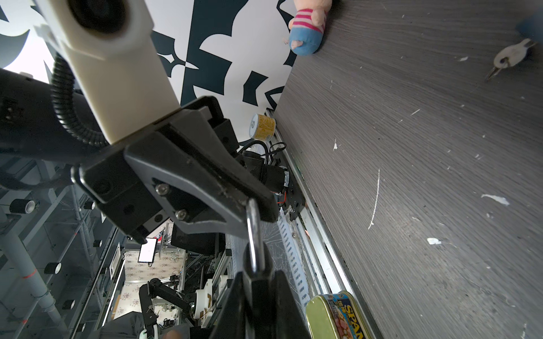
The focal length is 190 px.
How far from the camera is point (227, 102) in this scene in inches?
25.99

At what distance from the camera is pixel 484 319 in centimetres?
15.6

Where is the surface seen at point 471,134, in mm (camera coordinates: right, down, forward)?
(201, -33, 180)

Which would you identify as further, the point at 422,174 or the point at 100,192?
the point at 422,174

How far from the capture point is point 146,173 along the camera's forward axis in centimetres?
10.7

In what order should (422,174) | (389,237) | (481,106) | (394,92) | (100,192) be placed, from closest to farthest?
(100,192) < (481,106) < (422,174) < (389,237) < (394,92)

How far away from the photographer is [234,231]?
0.096 m

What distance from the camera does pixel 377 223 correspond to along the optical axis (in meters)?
0.251

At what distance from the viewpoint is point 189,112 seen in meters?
0.125

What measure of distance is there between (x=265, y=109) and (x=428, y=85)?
0.527 metres

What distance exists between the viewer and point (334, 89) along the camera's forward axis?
1.221 ft

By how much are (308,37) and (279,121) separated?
0.221m

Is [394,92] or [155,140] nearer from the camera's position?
[155,140]

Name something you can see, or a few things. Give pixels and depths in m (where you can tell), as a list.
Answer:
- small black padlock [256, 265]: 0.071 m
- loose key [511, 56]

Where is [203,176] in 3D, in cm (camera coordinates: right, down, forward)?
(-2.8, 0.2, 9.5)

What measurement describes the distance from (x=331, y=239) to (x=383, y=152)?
0.155 metres

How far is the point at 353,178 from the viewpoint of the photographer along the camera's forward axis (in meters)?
0.297
